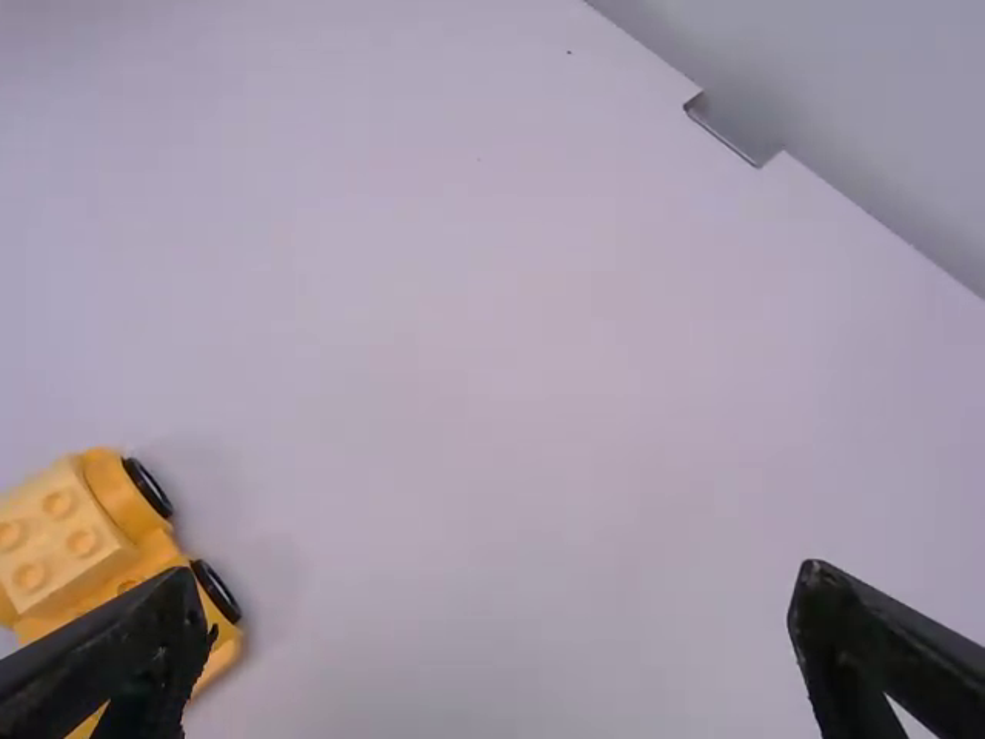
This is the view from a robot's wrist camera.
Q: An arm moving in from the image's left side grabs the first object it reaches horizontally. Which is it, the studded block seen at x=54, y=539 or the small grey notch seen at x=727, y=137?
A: The studded block.
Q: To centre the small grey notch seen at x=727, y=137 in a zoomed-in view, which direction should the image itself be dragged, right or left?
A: Left.
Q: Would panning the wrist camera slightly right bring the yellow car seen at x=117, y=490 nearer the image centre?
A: No.
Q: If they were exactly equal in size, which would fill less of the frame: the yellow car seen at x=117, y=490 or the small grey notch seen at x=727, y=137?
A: The small grey notch.
